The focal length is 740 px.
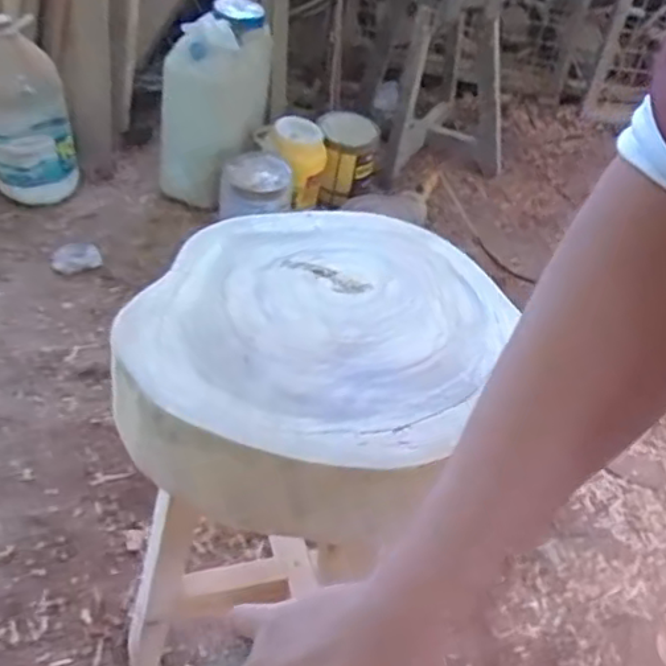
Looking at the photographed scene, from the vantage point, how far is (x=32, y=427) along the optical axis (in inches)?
50.25

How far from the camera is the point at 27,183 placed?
1.777 meters

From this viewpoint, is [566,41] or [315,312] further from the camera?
[566,41]

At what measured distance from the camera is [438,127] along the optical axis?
7.413ft

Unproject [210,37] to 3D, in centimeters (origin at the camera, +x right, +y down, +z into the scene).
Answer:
(-27.9, -67.5, 171.7)

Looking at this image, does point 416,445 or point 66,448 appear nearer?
point 416,445

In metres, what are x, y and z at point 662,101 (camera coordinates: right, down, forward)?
(0.125, -0.088, 0.280)

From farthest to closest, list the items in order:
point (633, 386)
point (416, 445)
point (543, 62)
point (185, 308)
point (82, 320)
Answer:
point (543, 62) → point (82, 320) → point (185, 308) → point (416, 445) → point (633, 386)

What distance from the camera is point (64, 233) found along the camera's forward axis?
172.2cm

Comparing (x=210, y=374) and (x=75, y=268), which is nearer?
(x=210, y=374)

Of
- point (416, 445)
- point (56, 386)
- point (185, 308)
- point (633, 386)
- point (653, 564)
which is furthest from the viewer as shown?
point (56, 386)

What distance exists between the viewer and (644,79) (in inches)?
100.73

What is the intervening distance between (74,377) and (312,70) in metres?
1.641

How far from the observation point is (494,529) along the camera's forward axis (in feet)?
1.029

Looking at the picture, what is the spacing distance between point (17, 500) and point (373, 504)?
79.6 cm

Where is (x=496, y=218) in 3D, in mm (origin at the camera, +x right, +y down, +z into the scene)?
(454, -317, 2049)

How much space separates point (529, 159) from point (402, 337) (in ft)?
6.252

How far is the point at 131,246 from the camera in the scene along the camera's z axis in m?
1.722

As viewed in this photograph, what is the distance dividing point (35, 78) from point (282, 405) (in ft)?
4.579

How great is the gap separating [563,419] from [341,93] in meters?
2.559

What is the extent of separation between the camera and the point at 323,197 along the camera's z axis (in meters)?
1.916

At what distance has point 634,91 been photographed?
2541 millimetres

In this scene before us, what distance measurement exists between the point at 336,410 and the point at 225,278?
0.199 m
